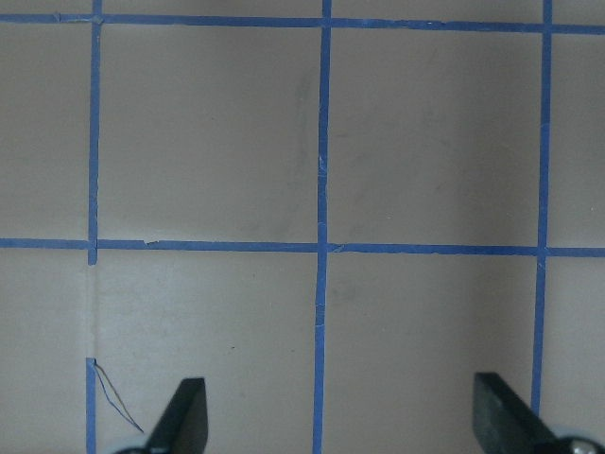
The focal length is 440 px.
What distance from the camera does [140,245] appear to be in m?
0.47

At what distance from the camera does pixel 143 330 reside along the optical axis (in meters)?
0.47

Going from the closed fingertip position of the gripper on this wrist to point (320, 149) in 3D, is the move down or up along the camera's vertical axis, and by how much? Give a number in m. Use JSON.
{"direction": "up", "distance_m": 0.140}

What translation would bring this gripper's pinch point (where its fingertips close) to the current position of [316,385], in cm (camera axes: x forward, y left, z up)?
(31.9, -0.1, -11.5)

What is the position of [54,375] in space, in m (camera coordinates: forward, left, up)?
(0.476, 0.272, -0.161)

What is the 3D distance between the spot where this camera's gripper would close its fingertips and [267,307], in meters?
0.32

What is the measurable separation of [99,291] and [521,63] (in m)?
0.52

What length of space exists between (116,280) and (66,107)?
0.19m

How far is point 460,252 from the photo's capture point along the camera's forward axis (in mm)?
477

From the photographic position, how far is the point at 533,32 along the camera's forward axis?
47.0 cm

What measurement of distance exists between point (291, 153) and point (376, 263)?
15.0cm

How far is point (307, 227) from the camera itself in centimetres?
47.4

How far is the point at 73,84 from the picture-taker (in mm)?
467

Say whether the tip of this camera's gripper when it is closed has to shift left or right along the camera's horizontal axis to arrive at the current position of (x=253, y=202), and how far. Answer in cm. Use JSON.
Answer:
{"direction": "left", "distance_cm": 6.6}

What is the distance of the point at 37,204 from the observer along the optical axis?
0.47 metres

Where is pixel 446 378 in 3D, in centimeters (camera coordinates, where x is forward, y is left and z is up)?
(48.1, -15.5, -16.6)

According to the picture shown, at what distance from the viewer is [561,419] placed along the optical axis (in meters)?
0.48

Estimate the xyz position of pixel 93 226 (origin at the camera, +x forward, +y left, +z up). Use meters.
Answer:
(0.471, 0.227, 0.001)

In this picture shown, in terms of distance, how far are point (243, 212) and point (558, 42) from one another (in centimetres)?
38.5

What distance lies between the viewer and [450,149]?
473 millimetres

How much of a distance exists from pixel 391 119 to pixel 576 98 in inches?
7.92

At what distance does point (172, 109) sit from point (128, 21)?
104mm
